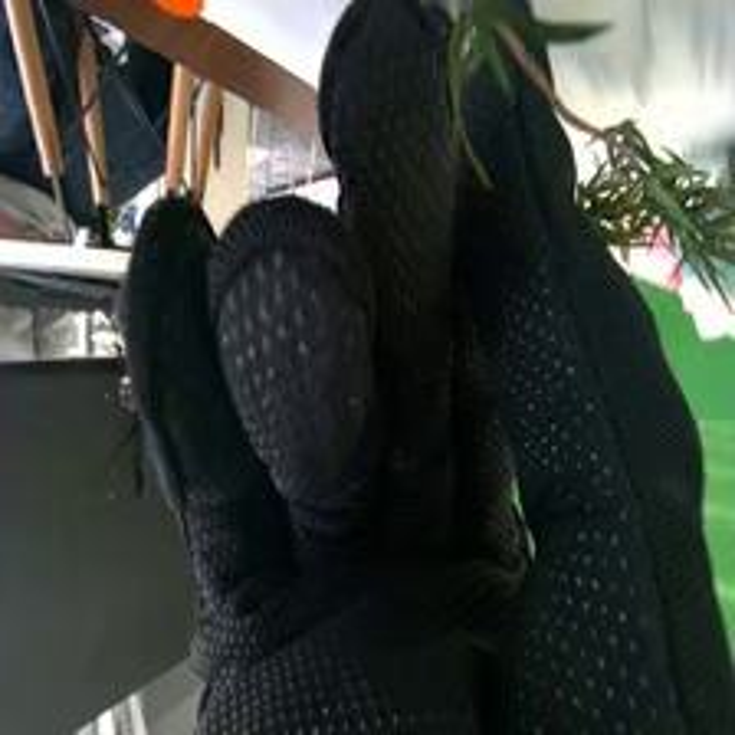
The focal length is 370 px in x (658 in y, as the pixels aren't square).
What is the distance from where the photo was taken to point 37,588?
2.004 feet

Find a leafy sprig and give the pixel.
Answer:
(661,201)

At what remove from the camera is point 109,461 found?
27.35 inches

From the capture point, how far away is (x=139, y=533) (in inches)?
28.45

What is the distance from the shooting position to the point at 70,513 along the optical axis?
2.124 feet

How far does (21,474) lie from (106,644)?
21.9 cm

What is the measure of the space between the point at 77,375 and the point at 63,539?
16.3cm

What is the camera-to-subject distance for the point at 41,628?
61.0cm

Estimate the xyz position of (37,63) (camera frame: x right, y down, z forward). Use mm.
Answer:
(-506, -257, 559)

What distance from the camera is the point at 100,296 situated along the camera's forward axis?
27.32 inches

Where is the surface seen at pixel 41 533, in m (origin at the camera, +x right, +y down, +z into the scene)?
(-0.555, 0.159, 0.618)

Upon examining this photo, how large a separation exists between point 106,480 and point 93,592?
0.112 metres

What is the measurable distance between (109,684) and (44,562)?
0.168 metres

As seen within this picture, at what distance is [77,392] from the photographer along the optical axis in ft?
2.188

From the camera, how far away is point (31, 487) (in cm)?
61.3
